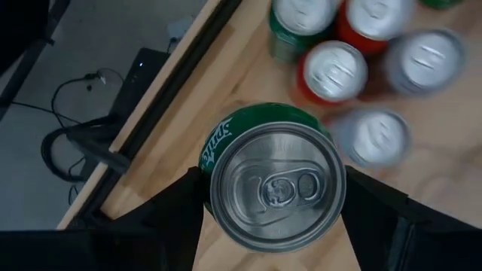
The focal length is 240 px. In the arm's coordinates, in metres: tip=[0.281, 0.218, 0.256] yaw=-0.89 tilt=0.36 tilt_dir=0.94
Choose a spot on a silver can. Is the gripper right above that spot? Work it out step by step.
Silver can: at (279, 181)
Going straight down, the gripper lands at: (265, 180)
Error right in the image: about 0.005 m
Error up in the image: about 0.002 m
Image right, in the arm's axes = (cos(yaw), sin(yaw)) = (cos(-0.89), sin(-0.89)) = (0.629, -0.777)
Image up, in the arm's axes = (-sin(yaw), cos(yaw)) = (0.777, 0.629)
Move = error right * image right + error up * image up = 0.005 * (0.629, -0.777) + 0.002 * (0.777, 0.629) = (0.005, -0.003) m
Target = tip + move = (0.281, 0.218) + (0.005, -0.003) = (0.286, 0.215) m
Distance to move = sqrt(0.005^2 + (-0.003)^2) = 0.006 m
Lined up (within 0.02 m)? 0.006 < 0.02, so yes
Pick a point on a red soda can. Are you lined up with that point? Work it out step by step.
Red soda can: at (332, 70)
Going straight down, the gripper lands at: (265, 180)
Error right in the image: about 0.063 m
Error up in the image: about 0.083 m
Image right, in the arm's axes = (cos(yaw), sin(yaw)) = (cos(-0.89), sin(-0.89)) = (0.629, -0.777)
Image up, in the arm's axes = (-sin(yaw), cos(yaw)) = (0.777, 0.629)
Move = error right * image right + error up * image up = 0.063 * (0.629, -0.777) + 0.083 * (0.777, 0.629) = (0.104, 0.003) m
Target = tip + move = (0.281, 0.218) + (0.104, 0.003) = (0.385, 0.221) m
Distance to move = sqrt(0.104^2 + 0.003^2) = 0.104 m
Lined up (within 0.02 m)? 0.104 >= 0.02, so no
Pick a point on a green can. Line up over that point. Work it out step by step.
Green can: at (302, 18)
Going straight down, the gripper lands at: (265, 180)
Error right in the image: about 0.035 m
Error up in the image: about 0.132 m
Image right, in the arm's axes = (cos(yaw), sin(yaw)) = (cos(-0.89), sin(-0.89)) = (0.629, -0.777)
Image up, in the arm's axes = (-sin(yaw), cos(yaw)) = (0.777, 0.629)
Move = error right * image right + error up * image up = 0.035 * (0.629, -0.777) + 0.132 * (0.777, 0.629) = (0.125, 0.056) m
Target = tip + move = (0.281, 0.218) + (0.125, 0.056) = (0.406, 0.274) m
Distance to move = sqrt(0.125^2 + 0.056^2) = 0.137 m
Lined up to begin with (within 0.02 m)? 0.137 >= 0.02, so no
